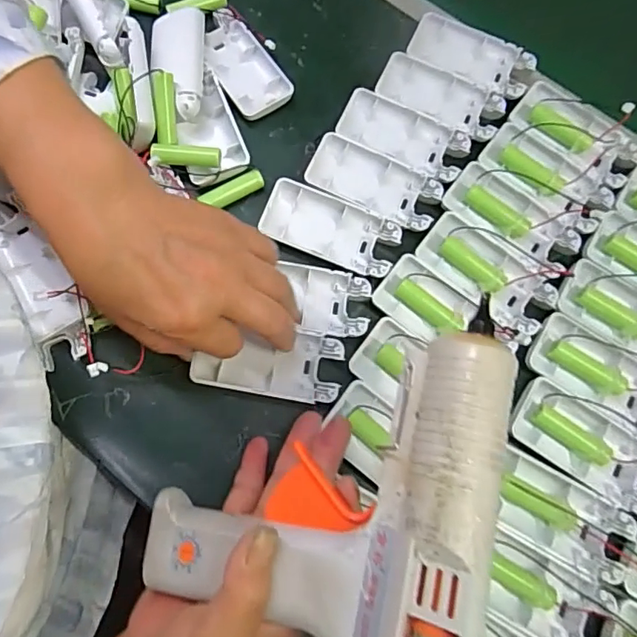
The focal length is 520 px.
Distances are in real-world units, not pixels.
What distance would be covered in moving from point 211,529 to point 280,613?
50 mm

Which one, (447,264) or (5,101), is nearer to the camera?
(5,101)

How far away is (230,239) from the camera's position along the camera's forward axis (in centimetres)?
27.6

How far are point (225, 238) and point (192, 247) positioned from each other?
0.79 inches

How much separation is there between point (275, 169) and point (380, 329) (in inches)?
5.51

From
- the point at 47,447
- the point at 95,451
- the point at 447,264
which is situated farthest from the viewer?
the point at 447,264

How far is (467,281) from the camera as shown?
1.233ft

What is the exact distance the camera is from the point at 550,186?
0.396 m

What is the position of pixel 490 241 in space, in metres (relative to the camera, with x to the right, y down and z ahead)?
(0.119, -0.056, 0.379)

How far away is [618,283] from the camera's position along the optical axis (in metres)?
0.382

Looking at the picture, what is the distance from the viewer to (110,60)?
0.328 meters

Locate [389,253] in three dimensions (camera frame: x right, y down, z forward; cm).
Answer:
(4.8, -4.8, 37.3)

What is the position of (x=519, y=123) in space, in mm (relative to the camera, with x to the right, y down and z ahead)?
(151, -150, 403)

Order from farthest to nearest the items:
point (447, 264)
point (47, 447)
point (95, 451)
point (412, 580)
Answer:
point (447, 264)
point (95, 451)
point (47, 447)
point (412, 580)

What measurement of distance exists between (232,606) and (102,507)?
0.176 meters

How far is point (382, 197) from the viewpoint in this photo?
1.278 feet

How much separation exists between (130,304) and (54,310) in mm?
101

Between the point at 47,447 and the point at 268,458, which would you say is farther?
the point at 268,458

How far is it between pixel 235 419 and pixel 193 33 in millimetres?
293

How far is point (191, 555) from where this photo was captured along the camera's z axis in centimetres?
27.2

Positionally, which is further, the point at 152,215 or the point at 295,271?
the point at 295,271

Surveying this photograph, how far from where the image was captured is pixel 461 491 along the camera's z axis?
0.230m

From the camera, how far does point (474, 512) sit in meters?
0.229
